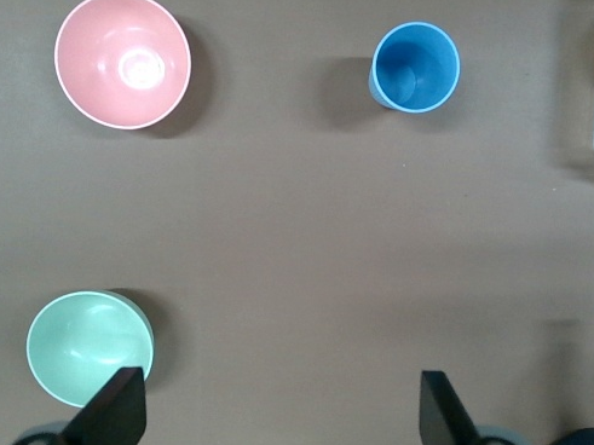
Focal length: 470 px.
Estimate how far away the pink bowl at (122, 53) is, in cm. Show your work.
Real span ~ 13.4 cm
Edge pixels: (76, 106), (168, 14)
Span in the image = sqrt((168 - 76)**2 + (106 - 14)**2) = 130 px
Distance from the camera = focal length * real span / span in the image = 470 * 13.4 / 130 = 48.4 cm
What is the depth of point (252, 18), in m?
0.521
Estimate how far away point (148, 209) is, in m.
0.543
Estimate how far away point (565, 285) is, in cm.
58.4
